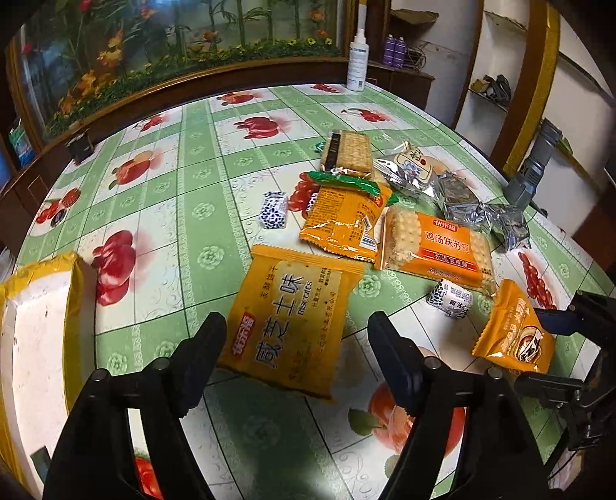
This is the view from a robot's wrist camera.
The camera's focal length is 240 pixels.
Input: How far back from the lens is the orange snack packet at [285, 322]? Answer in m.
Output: 0.135 meters
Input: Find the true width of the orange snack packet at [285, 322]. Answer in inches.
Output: 2.7 inches
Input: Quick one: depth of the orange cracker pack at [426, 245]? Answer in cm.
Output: 16.5 centimeters
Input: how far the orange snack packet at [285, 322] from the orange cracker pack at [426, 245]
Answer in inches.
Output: 4.8 inches
